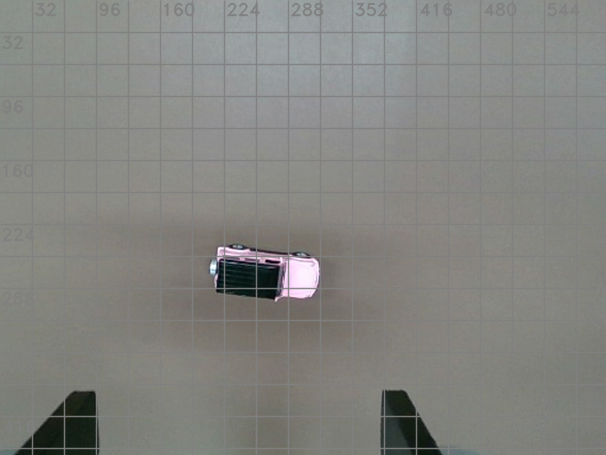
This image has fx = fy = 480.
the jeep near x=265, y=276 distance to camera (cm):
55.6
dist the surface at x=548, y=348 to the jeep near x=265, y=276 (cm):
38.5
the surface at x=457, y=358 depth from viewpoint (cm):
64.4
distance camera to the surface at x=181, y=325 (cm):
61.9
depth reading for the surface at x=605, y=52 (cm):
56.3
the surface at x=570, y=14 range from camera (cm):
55.1
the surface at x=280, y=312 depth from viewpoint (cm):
62.1
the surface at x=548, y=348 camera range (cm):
64.6
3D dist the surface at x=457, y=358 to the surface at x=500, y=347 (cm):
5.7
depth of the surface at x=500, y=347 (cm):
64.3
